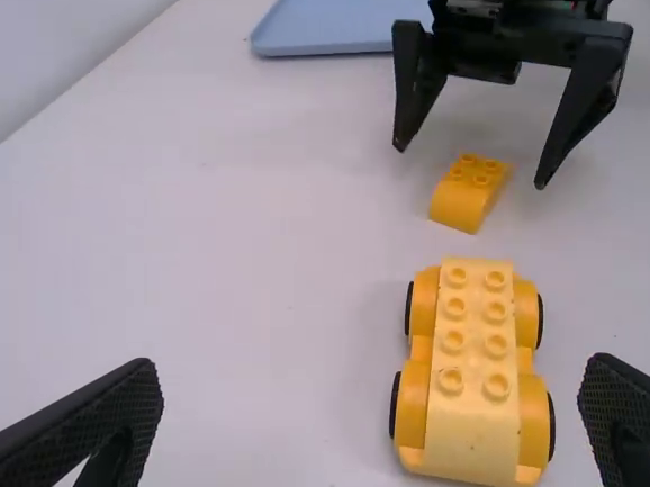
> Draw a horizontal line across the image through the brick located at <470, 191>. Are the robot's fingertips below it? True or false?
True
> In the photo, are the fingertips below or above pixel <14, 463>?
Above
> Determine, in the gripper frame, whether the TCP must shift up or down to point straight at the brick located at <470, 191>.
Down
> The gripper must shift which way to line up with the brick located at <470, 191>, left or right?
right
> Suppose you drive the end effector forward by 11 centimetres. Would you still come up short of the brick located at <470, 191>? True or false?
True
